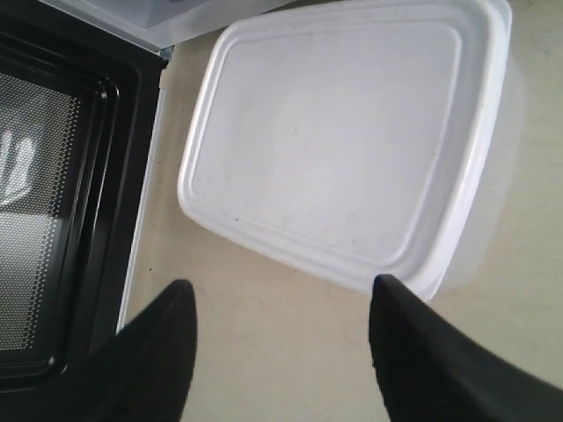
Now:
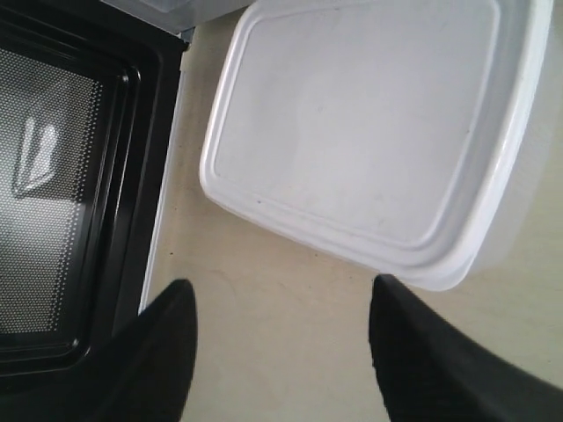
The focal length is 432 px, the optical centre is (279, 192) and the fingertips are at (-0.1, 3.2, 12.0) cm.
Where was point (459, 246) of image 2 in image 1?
[429, 264]
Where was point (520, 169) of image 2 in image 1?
[484, 191]
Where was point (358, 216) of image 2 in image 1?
[332, 234]
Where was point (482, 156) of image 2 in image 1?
[447, 179]
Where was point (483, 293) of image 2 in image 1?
[455, 308]
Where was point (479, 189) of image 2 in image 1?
[446, 210]
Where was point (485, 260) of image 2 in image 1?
[456, 277]
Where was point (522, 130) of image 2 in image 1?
[484, 155]
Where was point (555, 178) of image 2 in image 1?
[518, 200]
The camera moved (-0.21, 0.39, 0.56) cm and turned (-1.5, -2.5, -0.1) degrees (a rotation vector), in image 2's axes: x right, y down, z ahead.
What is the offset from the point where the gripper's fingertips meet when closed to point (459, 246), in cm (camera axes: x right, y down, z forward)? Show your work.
Same point in image 1: (429, 264)
Lens distortion: small
Without the rotation = (429, 264) rotated by (1.5, 2.5, 0.1) degrees = (450, 254)
Parallax in x = 450 - 459 = -9 px, too small to triangulate
Depth by eye ~ 16.1 cm
Right of the camera = (x - centre x) * depth / focal length = (459 - 279) * 16.1 / 432 = 6.7 cm
Down from the camera = (y - centre y) * depth / focal length = (246 - 192) * 16.1 / 432 = 2.0 cm
From the fingertips = (right, down, depth) - fingertips = (6.7, 2.0, 16.1) - (-0.1, 3.2, 12.0) = (6.8, -1.2, 4.1) cm
Between the fingers? no
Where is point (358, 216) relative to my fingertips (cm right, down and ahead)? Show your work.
Same point in image 1: (332, 234)
Lens distortion: small
Without the rotation = (332, 234) rotated by (1.5, 2.5, 0.1) degrees = (351, 223)
Parallax in x = 351 - 358 = -7 px, too small to triangulate
Depth by eye ~ 20.1 cm
Right of the camera = (x - centre x) * depth / focal length = (358 - 279) * 20.1 / 432 = 3.7 cm
Down from the camera = (y - centre y) * depth / focal length = (216 - 192) * 20.1 / 432 = 1.1 cm
From the fingertips = (right, down, depth) - fingertips = (3.7, 1.1, 20.1) - (-0.1, 3.2, 12.0) = (3.8, -2.1, 8.1) cm
Between the fingers? no
